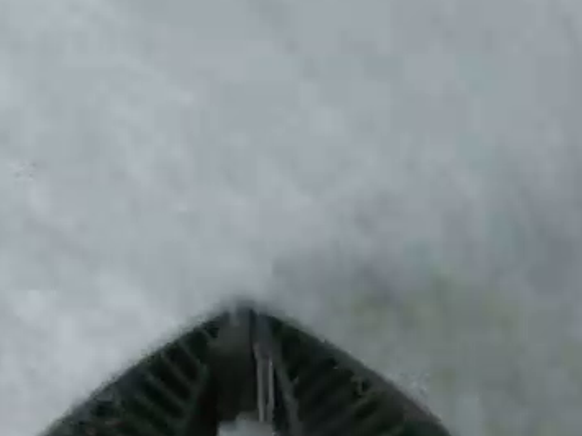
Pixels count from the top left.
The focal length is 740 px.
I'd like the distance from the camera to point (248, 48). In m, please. About 0.138 meters.
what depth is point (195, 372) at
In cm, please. About 12.1 centimeters.
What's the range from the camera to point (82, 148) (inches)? About 5.7 inches.
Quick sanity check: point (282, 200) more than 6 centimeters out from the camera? Yes.
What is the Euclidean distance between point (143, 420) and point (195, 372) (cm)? About 1.5 centimeters.
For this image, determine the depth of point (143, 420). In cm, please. About 10.8 centimeters.
